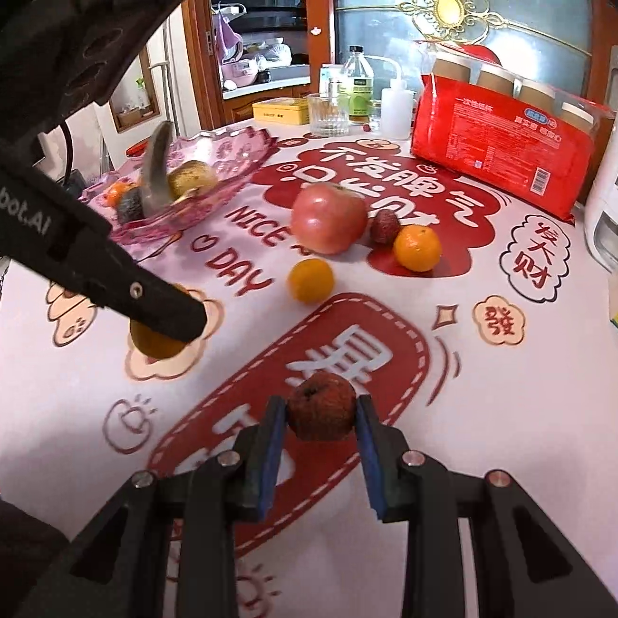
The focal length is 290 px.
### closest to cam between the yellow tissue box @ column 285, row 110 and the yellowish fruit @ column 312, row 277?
The yellowish fruit.

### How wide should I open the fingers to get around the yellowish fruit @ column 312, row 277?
1.3 in.

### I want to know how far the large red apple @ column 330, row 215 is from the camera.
8.6 in.

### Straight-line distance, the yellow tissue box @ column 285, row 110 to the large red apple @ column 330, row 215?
20.7 in.

